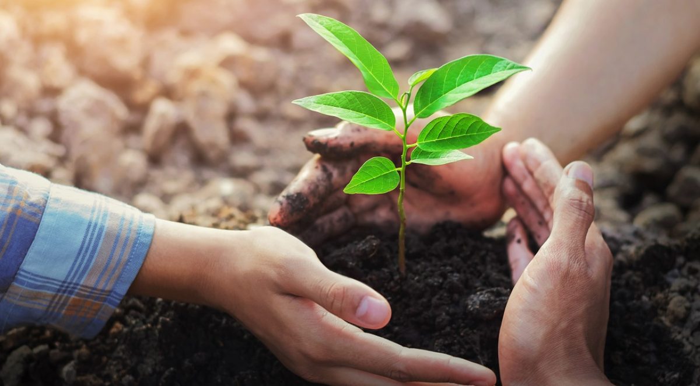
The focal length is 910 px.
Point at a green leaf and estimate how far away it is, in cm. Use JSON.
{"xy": [461, 81], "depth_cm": 49.8}
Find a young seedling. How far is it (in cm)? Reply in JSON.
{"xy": [424, 105], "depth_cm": 51.1}
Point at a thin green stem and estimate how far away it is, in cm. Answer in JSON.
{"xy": [402, 191], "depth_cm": 53.5}
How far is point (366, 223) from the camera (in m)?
0.638
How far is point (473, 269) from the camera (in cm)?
60.2
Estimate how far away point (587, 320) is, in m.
0.531
